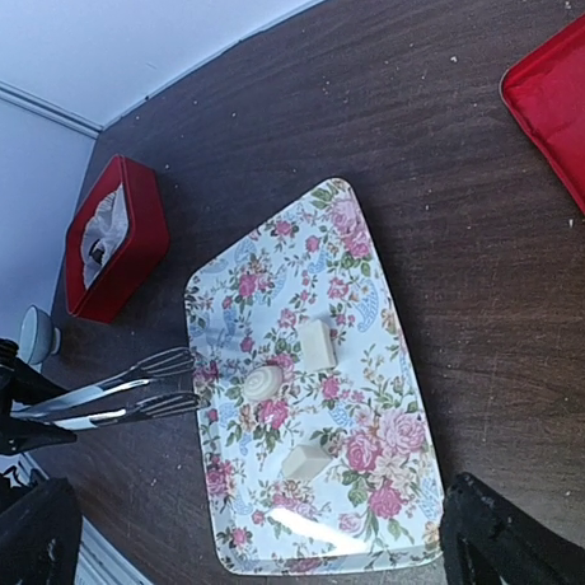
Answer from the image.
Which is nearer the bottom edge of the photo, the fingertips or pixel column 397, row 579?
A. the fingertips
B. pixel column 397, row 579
B
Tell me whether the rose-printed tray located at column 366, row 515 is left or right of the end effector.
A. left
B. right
B
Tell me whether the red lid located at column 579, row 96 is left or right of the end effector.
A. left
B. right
B
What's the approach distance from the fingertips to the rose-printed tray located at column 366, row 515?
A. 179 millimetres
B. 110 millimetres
B
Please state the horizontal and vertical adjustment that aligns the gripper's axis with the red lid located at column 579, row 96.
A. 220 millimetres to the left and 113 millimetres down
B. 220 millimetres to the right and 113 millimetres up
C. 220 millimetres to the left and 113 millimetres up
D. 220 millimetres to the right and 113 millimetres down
B
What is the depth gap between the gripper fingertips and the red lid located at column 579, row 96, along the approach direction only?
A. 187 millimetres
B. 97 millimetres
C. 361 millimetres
A
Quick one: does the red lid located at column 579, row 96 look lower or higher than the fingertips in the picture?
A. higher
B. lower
A
